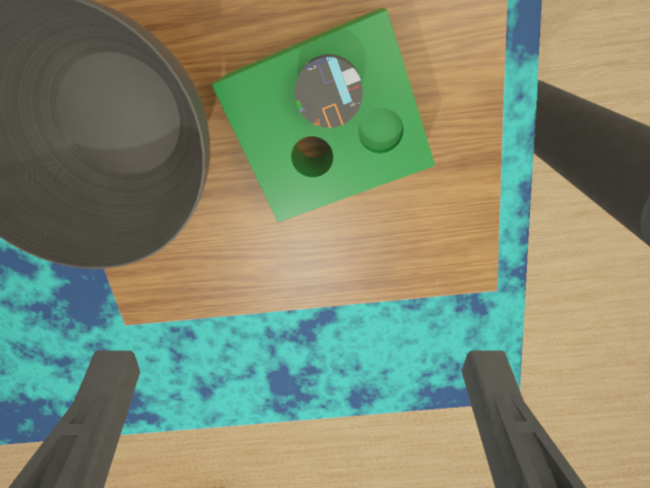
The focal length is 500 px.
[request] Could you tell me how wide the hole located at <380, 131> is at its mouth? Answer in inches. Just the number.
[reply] 1.3
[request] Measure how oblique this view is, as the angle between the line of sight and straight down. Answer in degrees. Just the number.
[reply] 27
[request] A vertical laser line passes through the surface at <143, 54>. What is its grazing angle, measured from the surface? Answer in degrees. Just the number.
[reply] 42
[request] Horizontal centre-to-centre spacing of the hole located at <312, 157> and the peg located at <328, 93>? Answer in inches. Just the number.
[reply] 2.0
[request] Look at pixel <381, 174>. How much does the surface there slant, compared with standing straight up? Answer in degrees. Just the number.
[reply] 90
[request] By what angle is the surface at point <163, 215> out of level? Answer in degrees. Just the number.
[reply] 66
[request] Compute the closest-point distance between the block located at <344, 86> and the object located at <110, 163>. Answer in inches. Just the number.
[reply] 0.4
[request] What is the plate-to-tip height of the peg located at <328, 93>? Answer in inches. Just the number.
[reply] 0.8
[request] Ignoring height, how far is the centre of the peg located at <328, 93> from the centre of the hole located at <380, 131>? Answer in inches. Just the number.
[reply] 1.9
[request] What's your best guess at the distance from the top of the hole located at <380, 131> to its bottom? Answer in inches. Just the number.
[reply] 0.3
